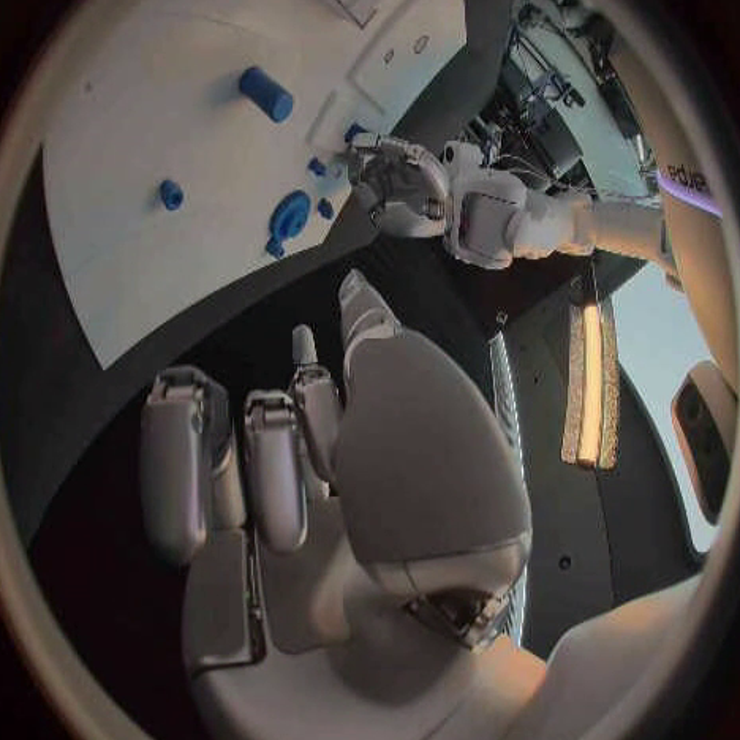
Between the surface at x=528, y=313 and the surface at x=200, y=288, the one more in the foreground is the surface at x=200, y=288.
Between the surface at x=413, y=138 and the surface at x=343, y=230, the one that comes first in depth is the surface at x=413, y=138.
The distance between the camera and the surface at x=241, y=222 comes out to 0.177 m.
